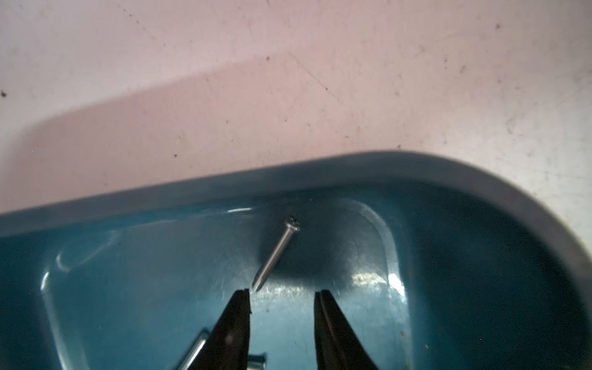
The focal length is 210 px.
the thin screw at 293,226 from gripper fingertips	3.4 cm
